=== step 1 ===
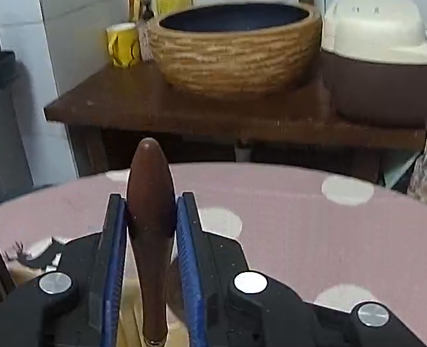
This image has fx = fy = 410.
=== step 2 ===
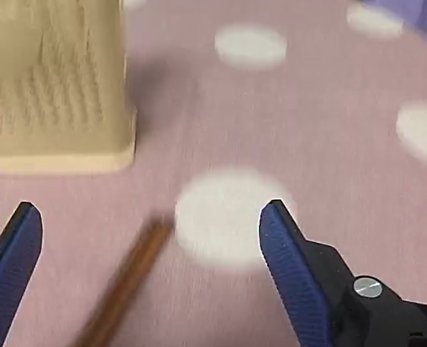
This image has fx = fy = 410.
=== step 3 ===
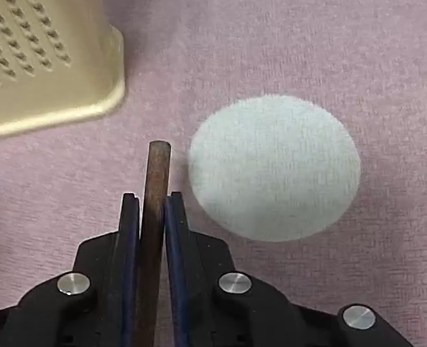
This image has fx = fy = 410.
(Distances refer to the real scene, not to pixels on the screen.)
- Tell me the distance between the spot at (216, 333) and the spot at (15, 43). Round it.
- Approx. 0.13 meters
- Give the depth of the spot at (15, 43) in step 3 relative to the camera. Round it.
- Approx. 0.14 meters
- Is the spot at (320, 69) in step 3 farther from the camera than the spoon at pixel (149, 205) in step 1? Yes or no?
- Yes
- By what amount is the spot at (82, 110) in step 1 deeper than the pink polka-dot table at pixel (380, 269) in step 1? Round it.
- Approx. 0.42 meters
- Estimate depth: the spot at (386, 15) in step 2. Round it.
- Approx. 0.44 meters
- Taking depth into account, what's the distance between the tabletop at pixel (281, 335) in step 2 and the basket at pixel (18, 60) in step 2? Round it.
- Approx. 0.20 meters
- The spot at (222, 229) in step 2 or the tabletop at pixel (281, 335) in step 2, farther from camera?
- The spot at (222, 229) in step 2
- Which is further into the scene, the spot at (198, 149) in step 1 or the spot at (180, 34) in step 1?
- The spot at (198, 149) in step 1
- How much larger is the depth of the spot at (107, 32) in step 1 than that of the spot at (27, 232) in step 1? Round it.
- Approx. 0.54 meters
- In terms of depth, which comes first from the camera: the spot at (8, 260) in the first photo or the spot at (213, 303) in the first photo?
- The spot at (213, 303) in the first photo
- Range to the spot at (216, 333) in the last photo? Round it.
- Approx. 0.08 meters
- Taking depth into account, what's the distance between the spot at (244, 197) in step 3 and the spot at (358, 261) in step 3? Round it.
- Approx. 0.05 meters
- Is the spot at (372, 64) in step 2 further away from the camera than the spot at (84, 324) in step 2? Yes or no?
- Yes
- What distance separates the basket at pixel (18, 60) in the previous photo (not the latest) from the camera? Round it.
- Approx. 0.19 meters
